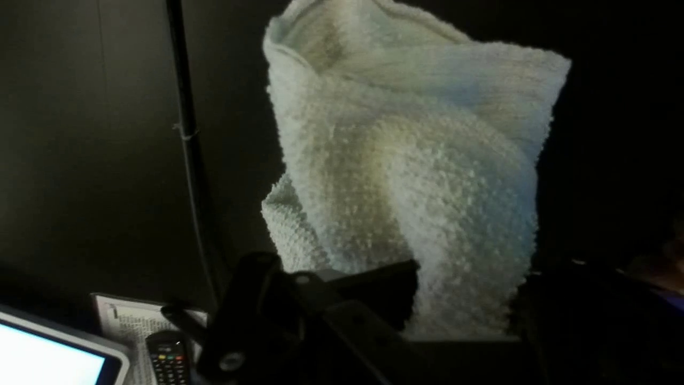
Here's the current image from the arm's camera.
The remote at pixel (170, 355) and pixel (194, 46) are 362 millimeters apart.
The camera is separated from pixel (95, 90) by 335 millimeters.
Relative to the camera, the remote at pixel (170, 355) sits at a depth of 473 millimeters.
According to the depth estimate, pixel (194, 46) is 310 millimeters from the camera.
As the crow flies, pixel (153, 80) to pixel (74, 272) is 264 millimeters.
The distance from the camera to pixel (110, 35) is 311 millimeters.
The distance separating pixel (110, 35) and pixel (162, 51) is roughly 42 millimeters.
